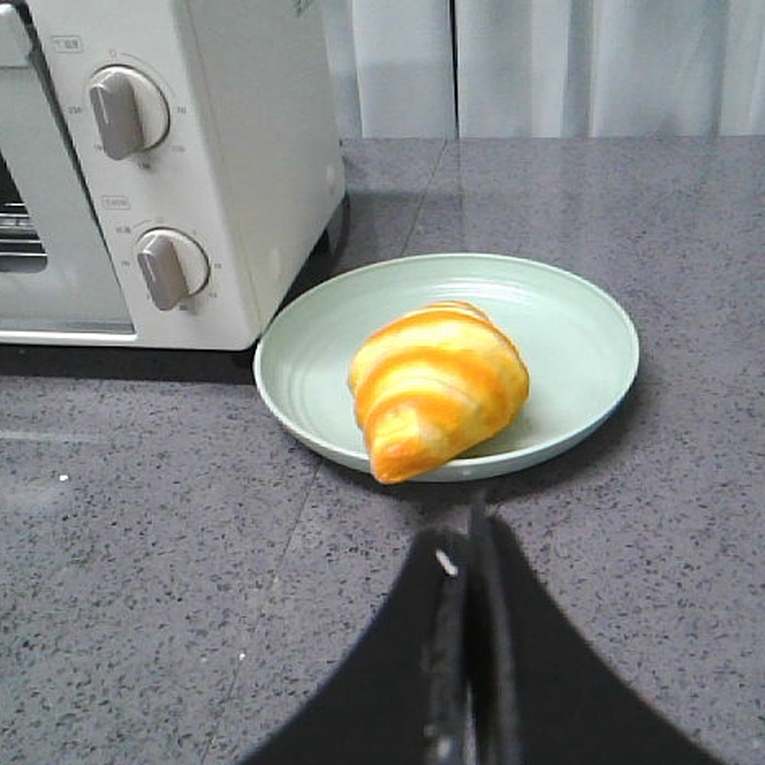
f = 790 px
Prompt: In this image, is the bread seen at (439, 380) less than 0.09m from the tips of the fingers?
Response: No.

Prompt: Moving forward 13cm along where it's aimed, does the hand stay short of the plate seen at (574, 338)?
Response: Yes.

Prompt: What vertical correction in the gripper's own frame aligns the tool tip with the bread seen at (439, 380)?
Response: Down 0.049m.

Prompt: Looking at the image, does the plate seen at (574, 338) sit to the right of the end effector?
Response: Yes.

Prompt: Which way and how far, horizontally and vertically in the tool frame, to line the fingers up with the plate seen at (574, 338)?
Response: Right 0.064m and down 0.068m.

